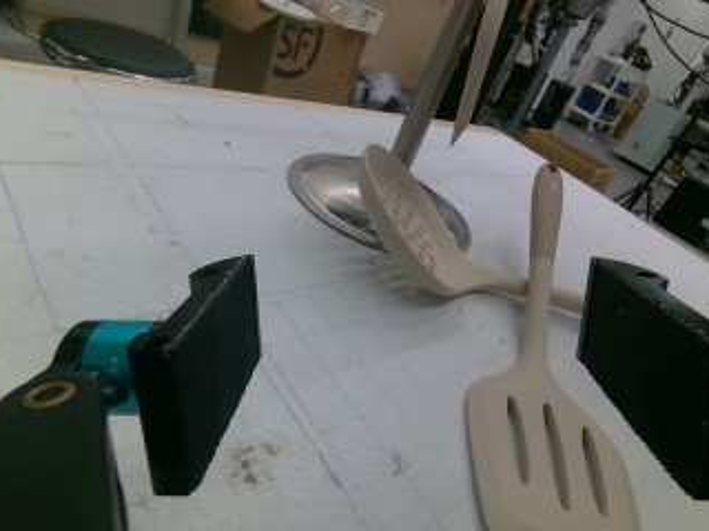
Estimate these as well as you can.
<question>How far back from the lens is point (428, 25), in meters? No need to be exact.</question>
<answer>2.92 m.</answer>
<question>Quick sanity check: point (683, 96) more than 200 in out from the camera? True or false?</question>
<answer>False.</answer>
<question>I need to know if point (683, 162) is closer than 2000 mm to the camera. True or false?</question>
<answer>False.</answer>
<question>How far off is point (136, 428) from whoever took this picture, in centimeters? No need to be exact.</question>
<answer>16 cm.</answer>
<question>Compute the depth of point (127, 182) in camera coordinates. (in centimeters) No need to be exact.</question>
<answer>28 cm.</answer>
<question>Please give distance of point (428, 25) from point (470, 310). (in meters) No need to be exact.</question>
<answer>3.05 m.</answer>
